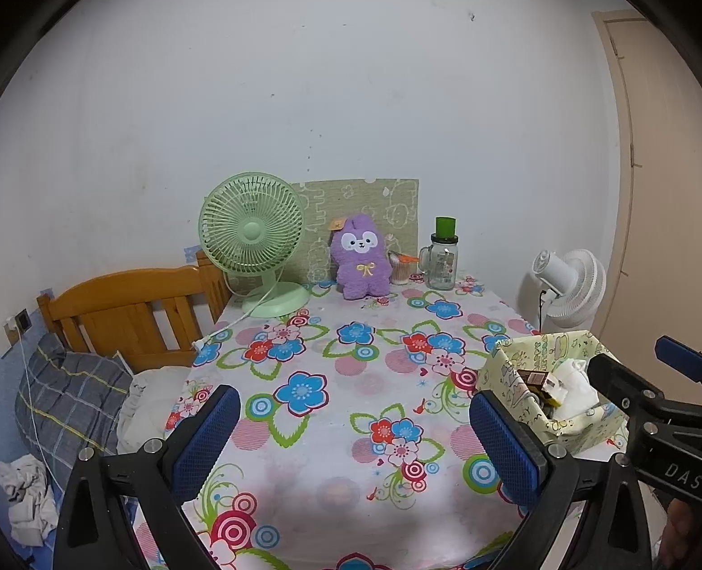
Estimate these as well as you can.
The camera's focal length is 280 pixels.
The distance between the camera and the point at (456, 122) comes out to 68.4 cm.
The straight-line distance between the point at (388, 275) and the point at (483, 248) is 38.6 cm.
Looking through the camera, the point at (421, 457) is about 28.0 cm away.
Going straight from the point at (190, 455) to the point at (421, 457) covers 30.1 cm.
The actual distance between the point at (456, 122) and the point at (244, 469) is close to 93.9 cm.
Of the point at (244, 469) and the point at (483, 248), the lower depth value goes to the point at (244, 469).
